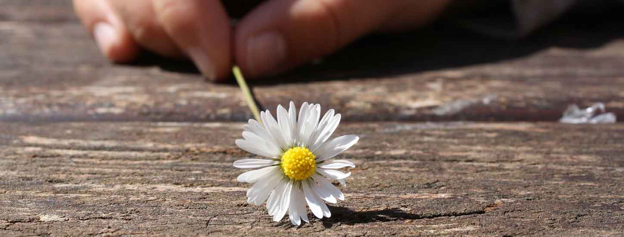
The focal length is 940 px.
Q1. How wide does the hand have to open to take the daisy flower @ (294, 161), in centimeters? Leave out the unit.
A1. 2.1

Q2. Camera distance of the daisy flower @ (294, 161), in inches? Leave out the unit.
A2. 6.3

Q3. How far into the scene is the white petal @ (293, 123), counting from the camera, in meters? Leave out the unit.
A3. 0.162

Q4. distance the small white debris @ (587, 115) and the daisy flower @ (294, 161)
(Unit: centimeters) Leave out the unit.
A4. 8.3

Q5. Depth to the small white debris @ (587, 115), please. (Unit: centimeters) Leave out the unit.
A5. 21.2

